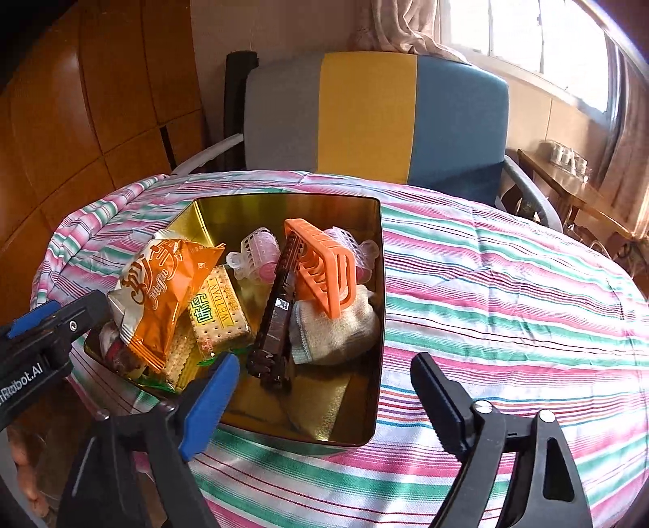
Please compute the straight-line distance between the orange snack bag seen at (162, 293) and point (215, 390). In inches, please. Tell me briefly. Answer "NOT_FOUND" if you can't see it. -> Close to 4 inches.
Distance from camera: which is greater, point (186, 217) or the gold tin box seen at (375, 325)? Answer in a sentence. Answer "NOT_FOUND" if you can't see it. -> Point (186, 217) is further away.
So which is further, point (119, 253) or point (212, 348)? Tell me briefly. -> Farther: point (119, 253)
